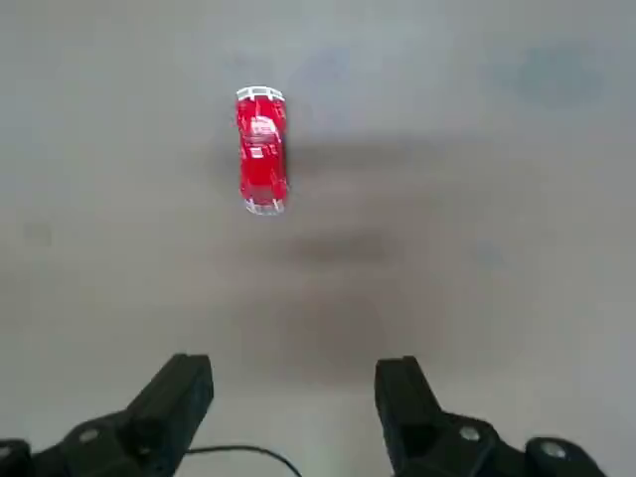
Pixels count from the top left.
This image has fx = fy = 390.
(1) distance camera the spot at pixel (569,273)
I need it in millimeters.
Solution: 426 millimeters.
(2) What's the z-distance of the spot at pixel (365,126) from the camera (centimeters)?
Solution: 37.4 centimeters.
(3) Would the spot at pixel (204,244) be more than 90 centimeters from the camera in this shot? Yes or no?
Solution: No.
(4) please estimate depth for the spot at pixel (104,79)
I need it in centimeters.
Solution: 36.1 centimeters.
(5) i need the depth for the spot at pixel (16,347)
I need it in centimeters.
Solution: 47.0 centimeters.
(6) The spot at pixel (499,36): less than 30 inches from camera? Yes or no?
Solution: Yes.
